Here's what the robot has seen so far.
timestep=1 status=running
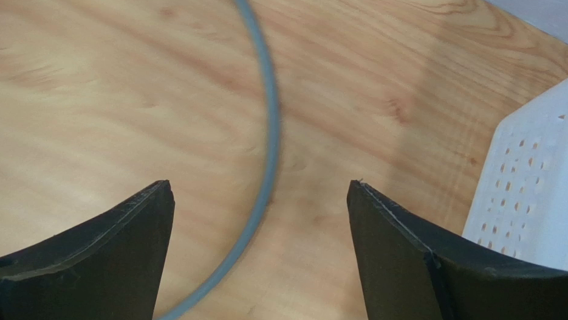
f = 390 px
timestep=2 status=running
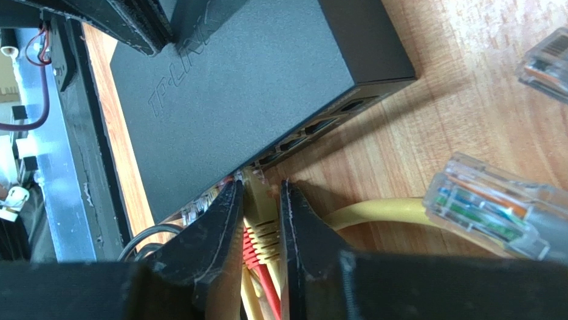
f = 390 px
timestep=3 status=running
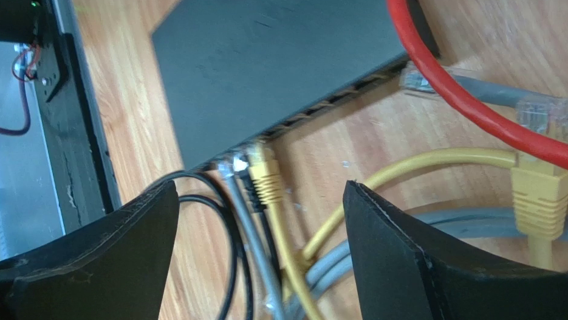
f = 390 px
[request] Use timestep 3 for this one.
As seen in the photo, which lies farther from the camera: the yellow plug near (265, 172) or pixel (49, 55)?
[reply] pixel (49, 55)
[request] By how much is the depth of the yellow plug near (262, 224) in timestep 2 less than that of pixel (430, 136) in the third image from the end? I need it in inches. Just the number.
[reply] 4.0
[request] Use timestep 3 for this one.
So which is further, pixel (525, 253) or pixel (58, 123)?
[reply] pixel (58, 123)
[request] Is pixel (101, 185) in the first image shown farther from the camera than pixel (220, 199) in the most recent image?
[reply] No.
